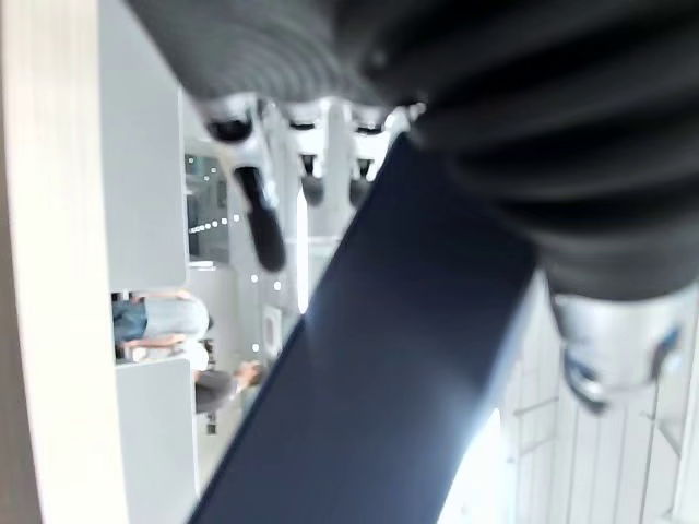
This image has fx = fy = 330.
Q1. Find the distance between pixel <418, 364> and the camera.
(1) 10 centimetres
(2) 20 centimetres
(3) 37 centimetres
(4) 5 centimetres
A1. 1

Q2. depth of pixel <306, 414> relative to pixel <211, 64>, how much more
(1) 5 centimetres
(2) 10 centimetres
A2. 1

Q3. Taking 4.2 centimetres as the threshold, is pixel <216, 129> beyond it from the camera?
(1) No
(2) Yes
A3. 2

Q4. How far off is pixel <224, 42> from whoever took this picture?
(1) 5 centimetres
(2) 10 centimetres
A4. 1

